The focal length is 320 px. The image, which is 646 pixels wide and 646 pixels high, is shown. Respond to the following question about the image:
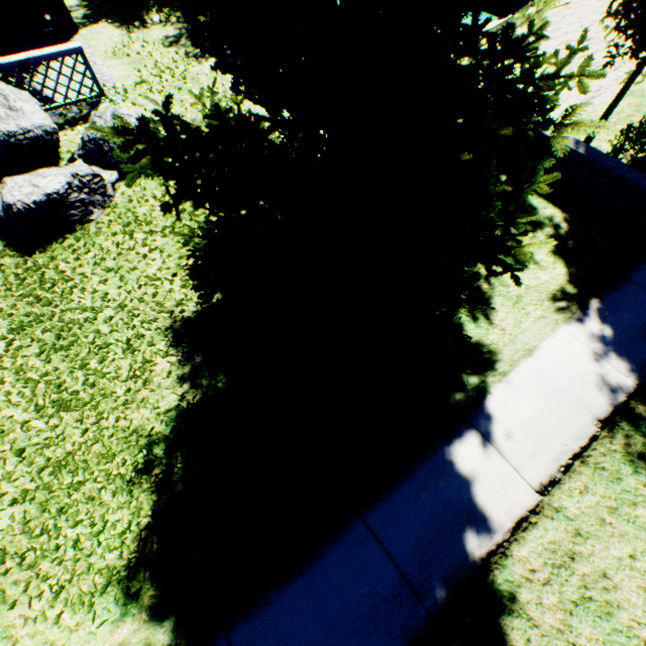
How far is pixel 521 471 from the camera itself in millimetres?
3838

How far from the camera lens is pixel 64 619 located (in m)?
3.16

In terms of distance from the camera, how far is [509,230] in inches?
114

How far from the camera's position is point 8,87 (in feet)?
19.5

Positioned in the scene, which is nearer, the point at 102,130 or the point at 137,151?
the point at 102,130

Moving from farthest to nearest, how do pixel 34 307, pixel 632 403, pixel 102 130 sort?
pixel 34 307 > pixel 632 403 > pixel 102 130

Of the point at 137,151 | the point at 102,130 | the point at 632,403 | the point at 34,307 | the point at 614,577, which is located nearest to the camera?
the point at 102,130

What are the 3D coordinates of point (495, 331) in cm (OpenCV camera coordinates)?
(263, 13, 493)

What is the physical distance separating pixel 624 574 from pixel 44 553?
606cm

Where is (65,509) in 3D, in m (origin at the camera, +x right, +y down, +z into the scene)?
(-2.90, 2.09, 3.63)

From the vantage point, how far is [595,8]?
1228 cm

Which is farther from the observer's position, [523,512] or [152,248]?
[152,248]

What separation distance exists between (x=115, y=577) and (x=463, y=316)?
5.39 metres

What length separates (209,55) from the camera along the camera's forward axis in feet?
10.4

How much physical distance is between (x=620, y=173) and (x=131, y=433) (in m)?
8.84

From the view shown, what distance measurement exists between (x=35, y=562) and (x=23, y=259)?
4.54 m

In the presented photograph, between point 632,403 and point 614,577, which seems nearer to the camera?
point 614,577

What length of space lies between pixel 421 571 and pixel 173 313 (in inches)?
180

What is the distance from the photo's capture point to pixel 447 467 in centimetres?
384

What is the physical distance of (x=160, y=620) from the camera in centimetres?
313

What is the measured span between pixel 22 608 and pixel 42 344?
3.06 meters

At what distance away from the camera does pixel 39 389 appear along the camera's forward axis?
4324 mm

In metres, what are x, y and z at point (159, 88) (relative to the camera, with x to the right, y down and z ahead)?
(-4.29, -6.18, 8.50)
